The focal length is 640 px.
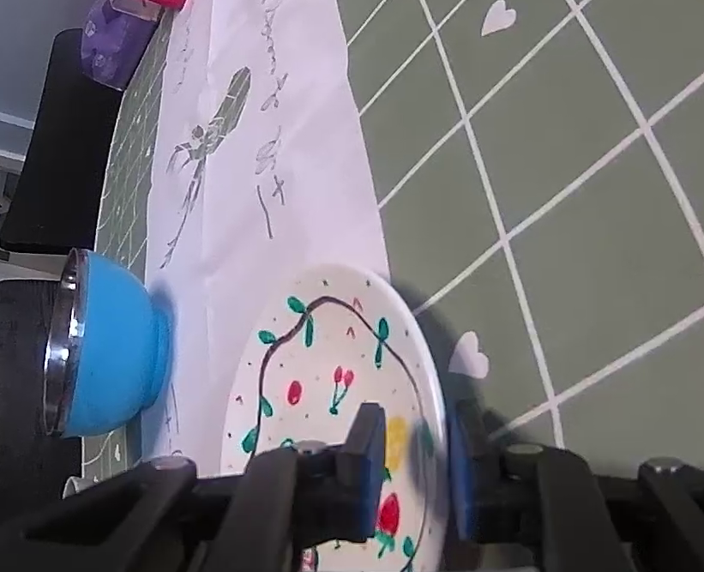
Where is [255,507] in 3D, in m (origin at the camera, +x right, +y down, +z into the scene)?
(-0.013, 0.029, 0.079)

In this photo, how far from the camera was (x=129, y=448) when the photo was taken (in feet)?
1.49

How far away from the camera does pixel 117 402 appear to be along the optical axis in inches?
14.61

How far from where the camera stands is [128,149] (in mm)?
688

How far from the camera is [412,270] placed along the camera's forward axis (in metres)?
0.20

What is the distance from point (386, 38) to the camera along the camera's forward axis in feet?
0.80

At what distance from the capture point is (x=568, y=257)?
0.15 meters

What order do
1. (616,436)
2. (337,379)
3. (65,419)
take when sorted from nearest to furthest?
(616,436)
(337,379)
(65,419)

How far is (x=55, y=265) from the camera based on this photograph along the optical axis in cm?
198.5

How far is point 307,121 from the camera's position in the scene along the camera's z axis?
0.28 meters

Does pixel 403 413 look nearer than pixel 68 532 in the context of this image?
No

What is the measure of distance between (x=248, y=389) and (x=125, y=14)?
677mm

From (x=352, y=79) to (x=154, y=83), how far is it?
1.537 feet

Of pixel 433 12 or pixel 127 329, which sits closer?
pixel 433 12

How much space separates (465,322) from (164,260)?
0.33 m

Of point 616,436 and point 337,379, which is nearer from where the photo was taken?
point 616,436

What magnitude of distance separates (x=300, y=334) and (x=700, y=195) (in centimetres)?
12.7

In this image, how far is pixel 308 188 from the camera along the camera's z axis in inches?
10.58

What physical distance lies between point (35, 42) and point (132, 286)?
94.5cm

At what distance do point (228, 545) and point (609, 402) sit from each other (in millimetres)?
92

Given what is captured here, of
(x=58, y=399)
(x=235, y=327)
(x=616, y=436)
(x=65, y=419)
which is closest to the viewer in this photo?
(x=616, y=436)

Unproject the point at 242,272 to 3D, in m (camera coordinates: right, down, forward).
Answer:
(-0.054, -0.007, 0.316)

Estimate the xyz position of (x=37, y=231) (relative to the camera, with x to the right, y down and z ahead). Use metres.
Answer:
(-0.410, -0.067, 0.762)
